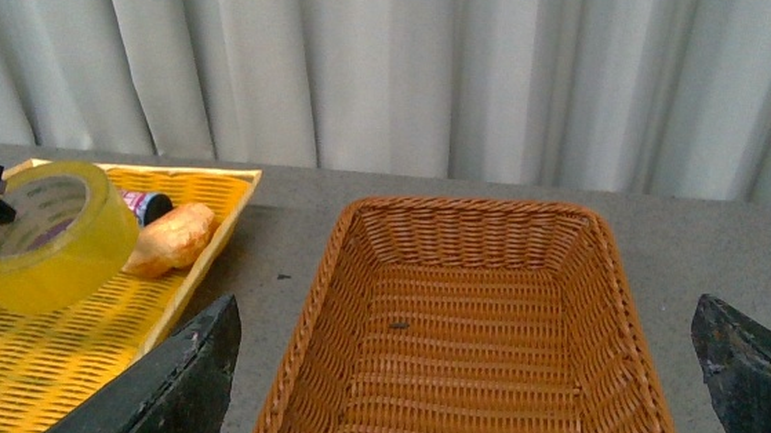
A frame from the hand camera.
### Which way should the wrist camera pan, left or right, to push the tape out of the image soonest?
Right.

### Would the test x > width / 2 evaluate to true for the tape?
No.

